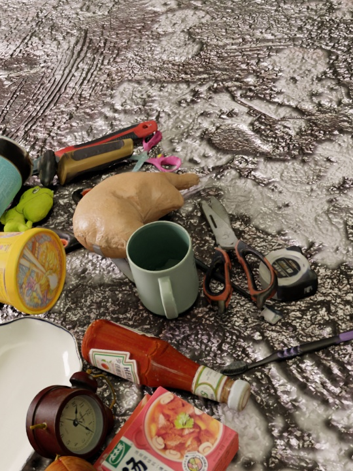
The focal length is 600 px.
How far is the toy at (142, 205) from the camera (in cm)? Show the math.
Endpoints: (99, 254), (190, 172)
Actual size: about 18.0 cm
Size in pixels = sqrt((190 - 99)^2 + (254 - 172)^2) = 122 px
Depth = focal length * actual size / size in pixels = 600 * 18.0 / 122 = 88.5 cm
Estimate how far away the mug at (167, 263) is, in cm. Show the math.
Endpoints: (167, 220), (168, 319)
Actual size: about 12.5 cm
Size in pixels = sqrt((168 - 167)^2 + (319 - 220)^2) = 99 px
Depth = focal length * actual size / size in pixels = 600 * 12.5 / 99 = 75.8 cm
